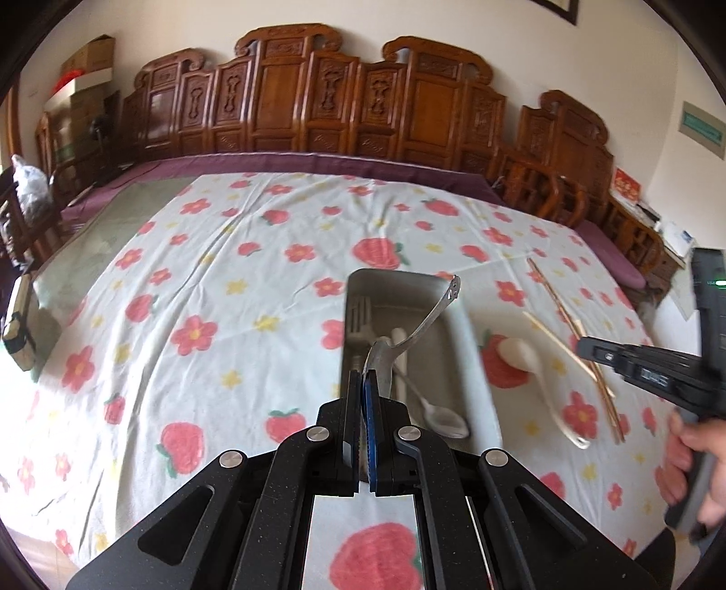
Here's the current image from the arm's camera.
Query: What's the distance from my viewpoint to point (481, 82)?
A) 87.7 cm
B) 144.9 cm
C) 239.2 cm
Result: A) 87.7 cm
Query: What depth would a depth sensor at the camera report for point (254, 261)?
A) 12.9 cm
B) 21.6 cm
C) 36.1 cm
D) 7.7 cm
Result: C) 36.1 cm
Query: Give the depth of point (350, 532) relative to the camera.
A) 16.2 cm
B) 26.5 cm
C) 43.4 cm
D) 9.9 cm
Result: A) 16.2 cm
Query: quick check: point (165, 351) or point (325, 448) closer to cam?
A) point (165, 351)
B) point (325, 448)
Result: B) point (325, 448)
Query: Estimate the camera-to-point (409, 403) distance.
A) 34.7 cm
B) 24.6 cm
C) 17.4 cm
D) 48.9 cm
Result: B) 24.6 cm
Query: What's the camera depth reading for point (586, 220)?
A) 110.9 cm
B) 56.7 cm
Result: A) 110.9 cm
